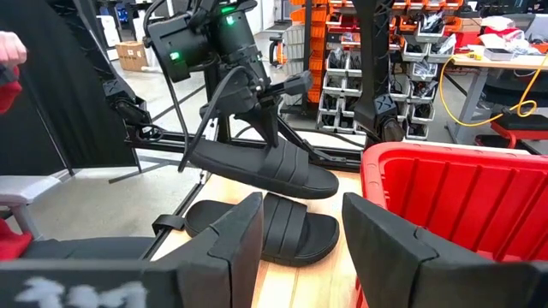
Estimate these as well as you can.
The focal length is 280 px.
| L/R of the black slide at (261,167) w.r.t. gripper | Left |
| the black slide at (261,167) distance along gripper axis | 32 centimeters |
